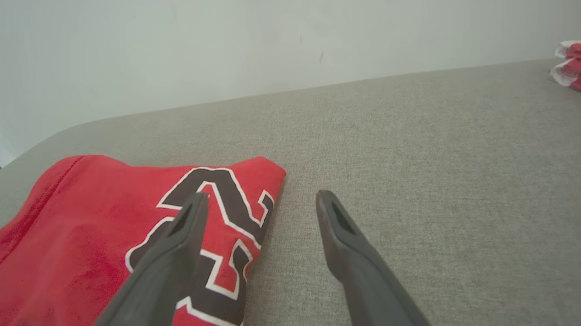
the jersey at pixel (84, 249) camera depth:
139 millimetres
pixel (557, 253)–the jersey at pixel (84, 249) distance:
252 millimetres
pixel (327, 12) distance from lens:
503 millimetres
pixel (168, 286) z-depth:
67 millimetres
dist pixel (472, 266) to pixel (168, 286):
147 millimetres
distance to pixel (560, 49) minus distance to pixel (557, 253):
153 millimetres
